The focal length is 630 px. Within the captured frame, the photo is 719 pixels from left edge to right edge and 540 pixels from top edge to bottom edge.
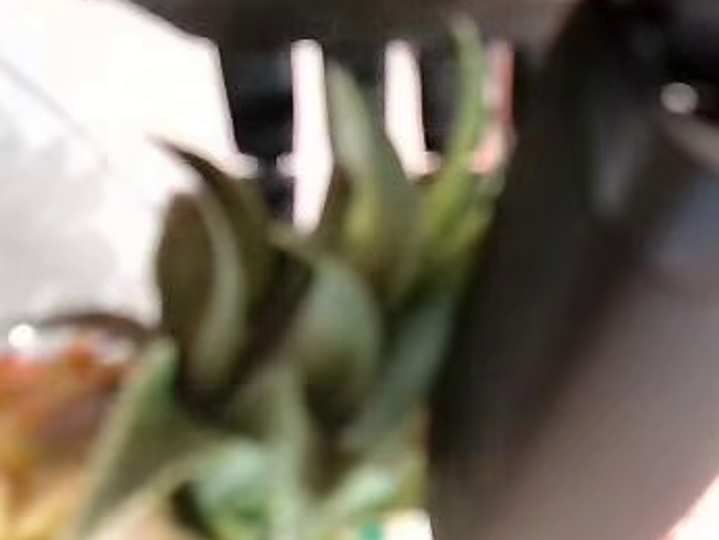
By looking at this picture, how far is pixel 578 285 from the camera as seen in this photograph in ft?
0.197

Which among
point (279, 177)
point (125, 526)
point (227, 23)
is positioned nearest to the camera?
point (227, 23)

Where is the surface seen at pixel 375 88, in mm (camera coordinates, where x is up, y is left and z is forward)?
(32, -3, 107)

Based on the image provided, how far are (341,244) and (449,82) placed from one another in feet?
0.144

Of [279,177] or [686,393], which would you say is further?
[279,177]

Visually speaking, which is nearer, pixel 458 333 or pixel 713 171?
pixel 713 171

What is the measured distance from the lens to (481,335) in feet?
0.247

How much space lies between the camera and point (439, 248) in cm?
10.7

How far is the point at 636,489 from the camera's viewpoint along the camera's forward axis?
7.2cm

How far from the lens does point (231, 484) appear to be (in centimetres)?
10.4

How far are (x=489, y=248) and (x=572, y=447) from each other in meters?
0.024

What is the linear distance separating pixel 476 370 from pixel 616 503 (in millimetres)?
22

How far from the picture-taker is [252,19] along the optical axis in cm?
7.1

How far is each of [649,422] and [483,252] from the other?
0.026 meters

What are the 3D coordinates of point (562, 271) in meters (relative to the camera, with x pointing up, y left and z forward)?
(0.000, -0.020, 0.061)

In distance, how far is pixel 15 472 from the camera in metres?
0.104

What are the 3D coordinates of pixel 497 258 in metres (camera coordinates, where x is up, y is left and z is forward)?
(0.001, -0.016, 0.071)

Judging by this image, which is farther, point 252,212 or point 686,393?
point 252,212

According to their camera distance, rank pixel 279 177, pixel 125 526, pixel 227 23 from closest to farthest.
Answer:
pixel 227 23 → pixel 125 526 → pixel 279 177

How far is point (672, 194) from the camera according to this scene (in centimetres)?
5.0

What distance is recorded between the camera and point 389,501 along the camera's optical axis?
107 mm
